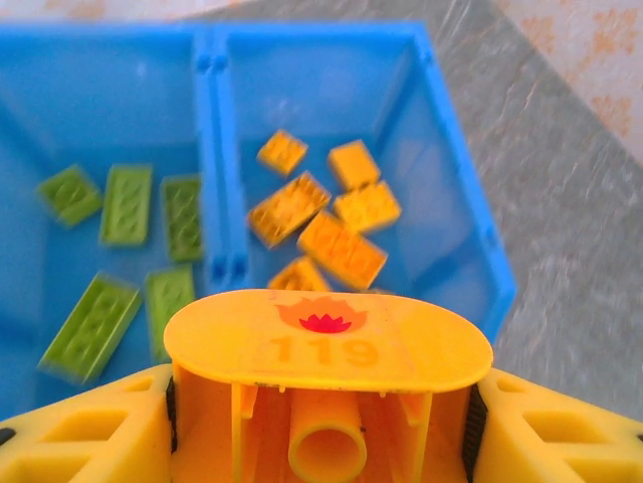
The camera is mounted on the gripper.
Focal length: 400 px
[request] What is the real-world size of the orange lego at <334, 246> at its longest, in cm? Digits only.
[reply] 6.6
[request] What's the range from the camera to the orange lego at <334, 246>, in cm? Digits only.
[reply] 30.5
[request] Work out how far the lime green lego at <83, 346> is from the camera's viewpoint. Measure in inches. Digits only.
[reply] 10.1
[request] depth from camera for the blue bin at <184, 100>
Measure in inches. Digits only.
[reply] 11.8
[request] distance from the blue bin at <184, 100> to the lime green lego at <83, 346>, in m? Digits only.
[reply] 0.189
